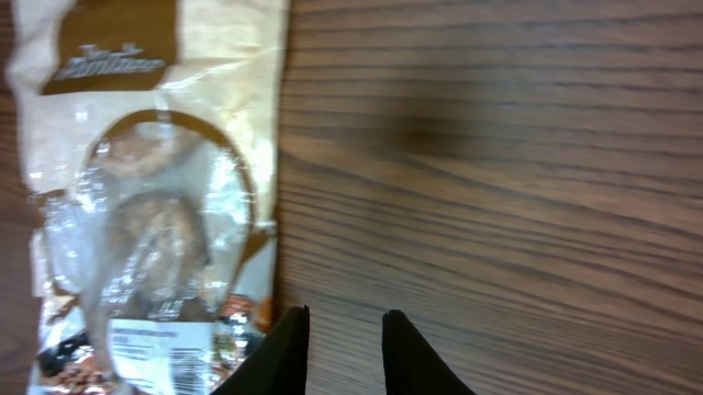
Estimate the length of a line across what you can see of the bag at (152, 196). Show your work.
Real size ~ 12.3 cm
Opposite edges: (32, 196), (275, 196)
Size in the image = 275 - 32 = 243 px
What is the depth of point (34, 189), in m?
0.174
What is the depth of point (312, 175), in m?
0.166
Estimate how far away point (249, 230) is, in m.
0.166
